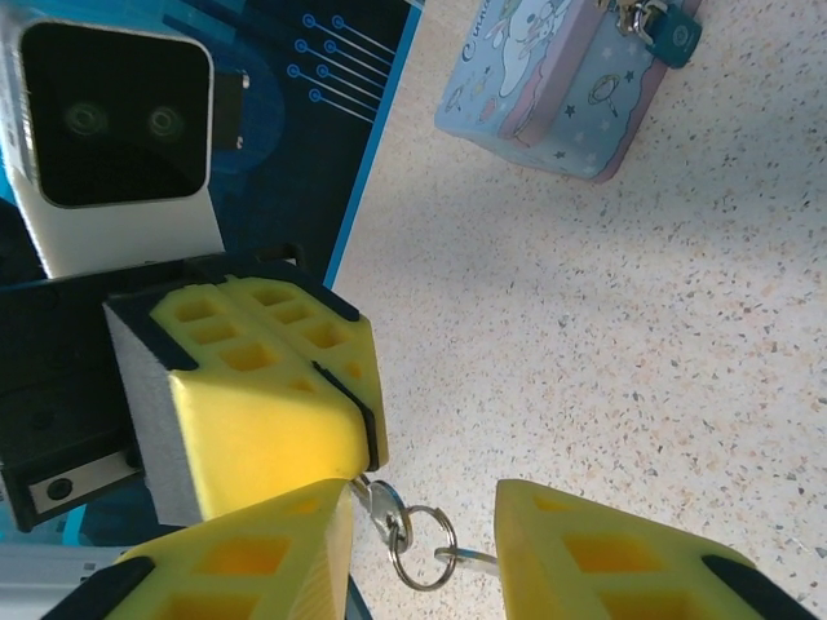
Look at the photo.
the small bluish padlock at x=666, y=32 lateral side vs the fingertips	right
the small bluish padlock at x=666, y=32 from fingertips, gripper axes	0.136 m right / 0.090 m up / 0.249 m forward
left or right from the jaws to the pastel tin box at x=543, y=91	right
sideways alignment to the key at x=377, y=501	0.009 m left
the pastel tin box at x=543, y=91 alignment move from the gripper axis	0.067 m right / 0.061 m up
